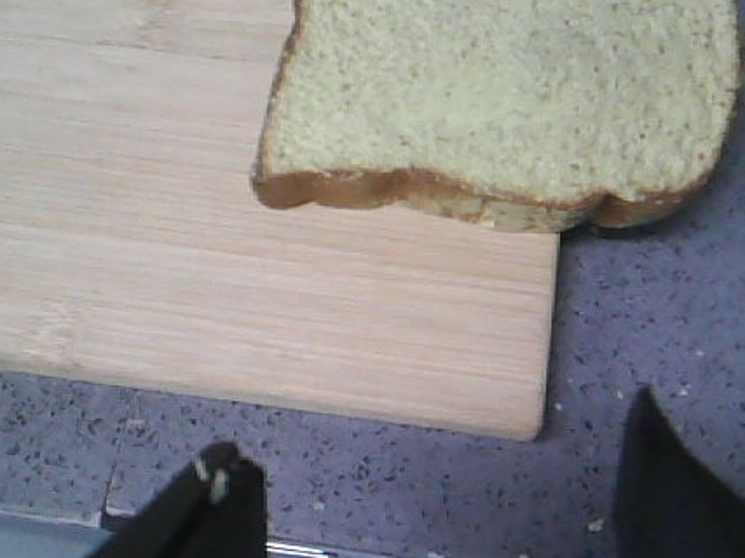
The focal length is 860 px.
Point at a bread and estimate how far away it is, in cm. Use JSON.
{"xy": [503, 65], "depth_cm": 26.6}
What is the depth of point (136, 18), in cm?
29.4
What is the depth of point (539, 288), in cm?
25.7
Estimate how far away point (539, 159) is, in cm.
25.4
